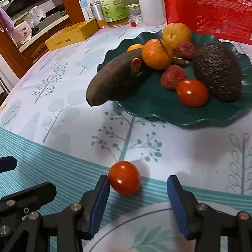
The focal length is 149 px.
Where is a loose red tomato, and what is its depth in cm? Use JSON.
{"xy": [124, 178], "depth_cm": 11.7}
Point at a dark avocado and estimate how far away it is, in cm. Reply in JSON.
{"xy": [219, 72], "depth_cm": 12.7}
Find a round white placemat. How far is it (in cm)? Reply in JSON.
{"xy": [149, 239], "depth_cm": 10.8}
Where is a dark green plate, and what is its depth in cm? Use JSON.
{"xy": [222, 116], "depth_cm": 13.1}
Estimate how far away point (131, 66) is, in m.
0.159
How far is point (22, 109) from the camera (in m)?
0.245
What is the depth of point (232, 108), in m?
0.138
